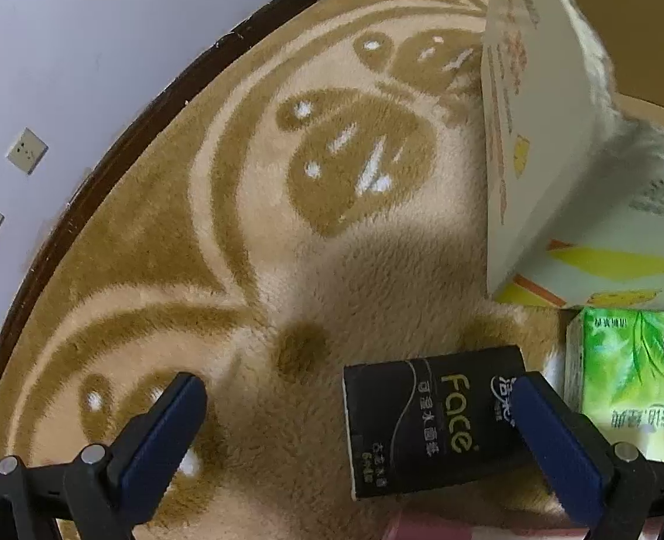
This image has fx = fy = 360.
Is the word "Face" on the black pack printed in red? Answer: No, the word "Face" is printed in a yellowish gold colour.
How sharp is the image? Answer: Slightly soft and grainy
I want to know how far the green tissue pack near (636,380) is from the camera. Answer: 8.8 centimeters.
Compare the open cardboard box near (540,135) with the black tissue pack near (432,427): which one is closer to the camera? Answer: The open cardboard box.
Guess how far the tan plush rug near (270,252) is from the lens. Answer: 17.9 centimeters.
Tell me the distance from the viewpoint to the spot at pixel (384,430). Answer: 10.7 centimeters.
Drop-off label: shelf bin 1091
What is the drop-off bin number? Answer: Bin 1091
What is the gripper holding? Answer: The gripper is open and isn't holding anything.
